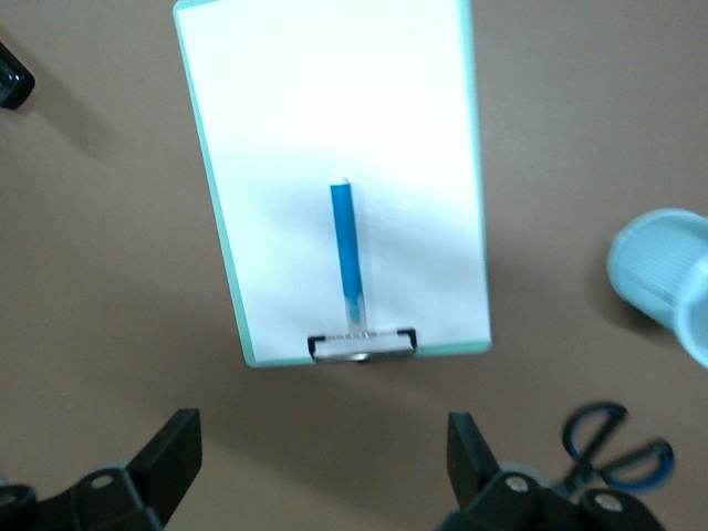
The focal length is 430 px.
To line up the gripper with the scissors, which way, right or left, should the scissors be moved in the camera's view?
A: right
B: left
B

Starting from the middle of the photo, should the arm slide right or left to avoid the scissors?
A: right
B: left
B

